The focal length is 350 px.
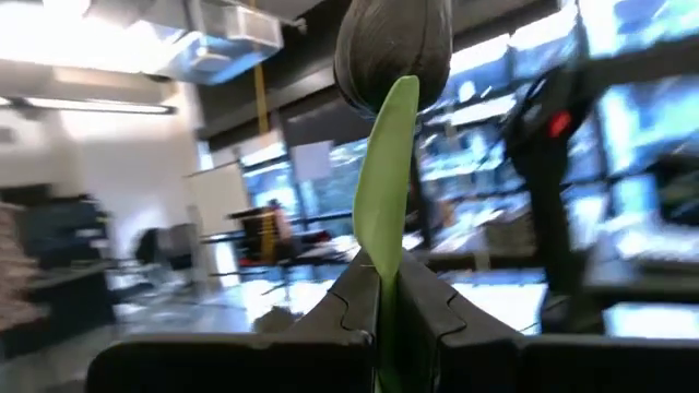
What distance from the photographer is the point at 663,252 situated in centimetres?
75.5

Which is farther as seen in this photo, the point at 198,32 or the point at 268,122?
the point at 268,122

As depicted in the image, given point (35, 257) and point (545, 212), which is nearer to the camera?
point (545, 212)

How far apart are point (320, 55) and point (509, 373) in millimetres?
3887

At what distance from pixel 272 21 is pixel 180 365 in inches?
167.07

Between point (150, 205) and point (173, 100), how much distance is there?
4.490ft

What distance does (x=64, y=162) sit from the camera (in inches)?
151.33

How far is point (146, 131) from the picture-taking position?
4431mm

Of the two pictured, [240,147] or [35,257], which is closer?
[35,257]

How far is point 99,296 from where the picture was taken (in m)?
3.08

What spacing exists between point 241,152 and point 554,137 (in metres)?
4.42

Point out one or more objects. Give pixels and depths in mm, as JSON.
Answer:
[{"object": "near-black tulip", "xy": [394, 49], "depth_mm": 95}]

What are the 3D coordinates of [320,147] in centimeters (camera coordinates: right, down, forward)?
(-32.4, -53.2, 360.9)

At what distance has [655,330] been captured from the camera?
0.66 metres

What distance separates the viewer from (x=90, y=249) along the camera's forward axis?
272.0 centimetres

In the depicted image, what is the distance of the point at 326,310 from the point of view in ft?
0.21

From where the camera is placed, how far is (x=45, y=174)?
3717 mm

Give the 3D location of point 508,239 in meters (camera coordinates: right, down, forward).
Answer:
(0.397, 0.100, 0.897)
